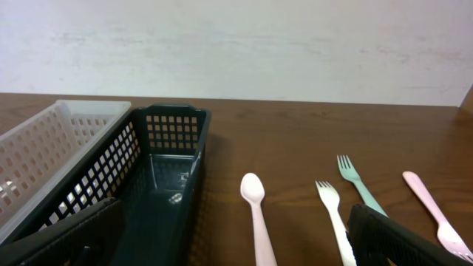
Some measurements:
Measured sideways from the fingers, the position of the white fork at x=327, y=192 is 13 cm right.
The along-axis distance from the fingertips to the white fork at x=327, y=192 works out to 20 cm.
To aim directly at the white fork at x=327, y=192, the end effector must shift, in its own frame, down.
